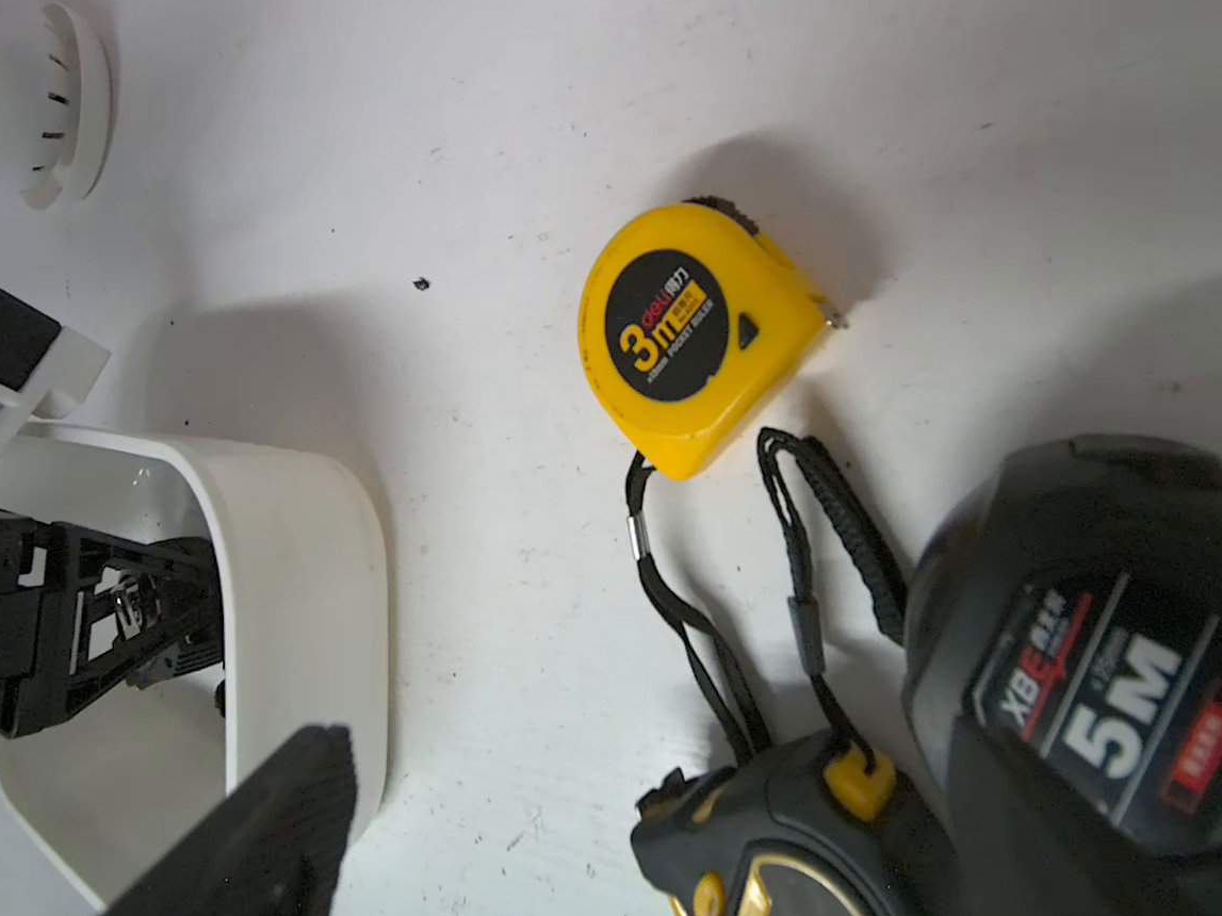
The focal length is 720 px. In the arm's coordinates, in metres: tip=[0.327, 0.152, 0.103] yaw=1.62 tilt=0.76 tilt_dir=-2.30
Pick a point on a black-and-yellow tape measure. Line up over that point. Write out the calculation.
Black-and-yellow tape measure: at (804, 894)
Where the gripper would land: (863, 597)
Error right in the picture ≈ -0.003 m
Error up in the picture ≈ -0.051 m
Picture right, in the arm's axes = (cos(yaw), sin(yaw)) = (cos(1.62), sin(1.62)) = (-0.049, 0.999)
Picture up, in the arm's axes = (-sin(yaw), cos(yaw)) = (-0.999, -0.049)
Move = error right * picture right + error up * picture up = -0.003 * (-0.049, 0.999) + (-0.051) * (-0.999, -0.049) = (0.051, 0.000) m
Target = tip + move = (0.327, 0.152) + (0.051, 0.000) = (0.378, 0.152) m
Length of the move = sqrt(0.051^2 + 0.000^2) = 0.051 m
Lined up already (within 0.02 m)? 0.051 >= 0.02, so no
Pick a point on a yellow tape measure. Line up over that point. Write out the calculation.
Yellow tape measure: at (671, 340)
Where the gripper would land: (863, 597)
Error right in the picture ≈ -0.039 m
Error up in the picture ≈ 0.057 m
Picture right, in the arm's axes = (cos(yaw), sin(yaw)) = (cos(1.62), sin(1.62)) = (-0.049, 0.999)
Picture up, in the arm's axes = (-sin(yaw), cos(yaw)) = (-0.999, -0.049)
Move = error right * picture right + error up * picture up = -0.039 * (-0.049, 0.999) + 0.057 * (-0.999, -0.049) = (-0.055, -0.042) m
Target = tip + move = (0.327, 0.152) + (-0.055, -0.042) = (0.272, 0.110) m
Length of the move = sqrt((-0.055)^2 + (-0.042)^2) = 0.069 m
Lined up already (within 0.02 m)? 0.069 >= 0.02, so no
